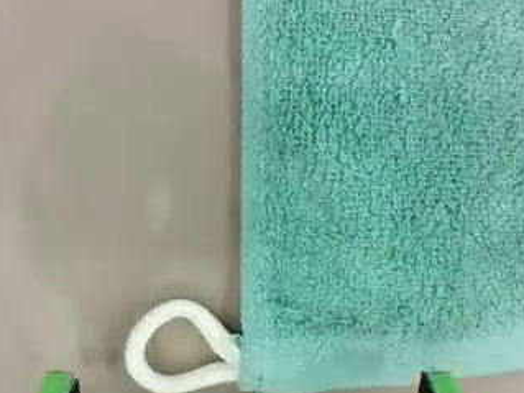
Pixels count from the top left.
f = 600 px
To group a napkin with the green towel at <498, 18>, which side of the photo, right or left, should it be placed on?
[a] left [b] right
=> b
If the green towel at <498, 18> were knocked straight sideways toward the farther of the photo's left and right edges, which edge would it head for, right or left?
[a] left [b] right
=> a
